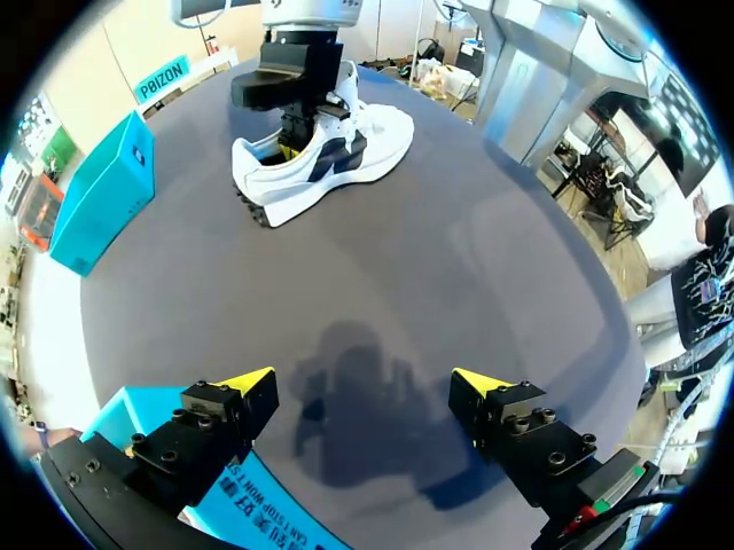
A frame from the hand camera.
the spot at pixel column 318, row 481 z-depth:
8.1 in
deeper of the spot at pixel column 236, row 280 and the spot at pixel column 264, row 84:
the spot at pixel column 236, row 280
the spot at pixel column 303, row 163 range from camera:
9.9 in
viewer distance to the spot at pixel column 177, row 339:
10.0 in
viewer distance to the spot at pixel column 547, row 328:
10.6 in
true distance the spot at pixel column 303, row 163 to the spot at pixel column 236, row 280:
6.7 in
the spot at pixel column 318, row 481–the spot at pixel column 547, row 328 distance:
14.2 in
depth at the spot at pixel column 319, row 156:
10.2 in
